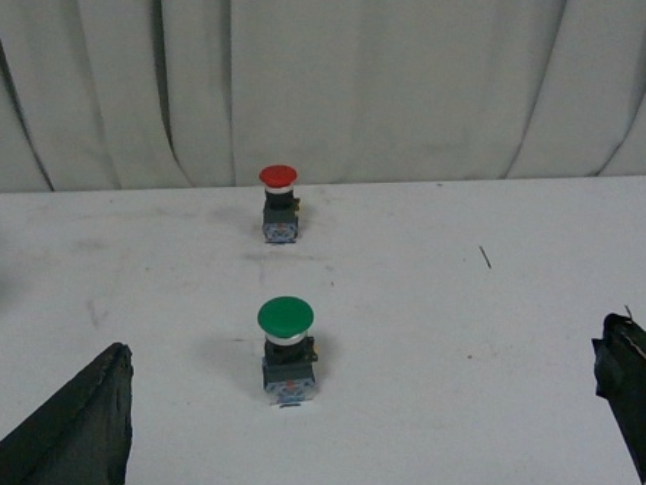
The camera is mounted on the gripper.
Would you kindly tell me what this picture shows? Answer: The picture shows a red push button and a green push button standing on a white surface, with dark gripper fingers at the edges.
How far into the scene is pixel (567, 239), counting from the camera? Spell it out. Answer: sixty-one centimetres
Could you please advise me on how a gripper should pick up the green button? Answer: Grip the body gently from the sides.
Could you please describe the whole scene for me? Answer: Two push buttons with mushroom-shaped heads, one green and one red, stand upright on a white surface with a few marks on it. The green one is closer to the camera, and the red one is farther back, near a pale, curtain-like backdrop. Dark gripper fingers are visible at the lower left and right edges.
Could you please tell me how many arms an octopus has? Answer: Eight arms.
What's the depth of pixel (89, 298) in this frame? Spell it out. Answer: fifty-three centimetres
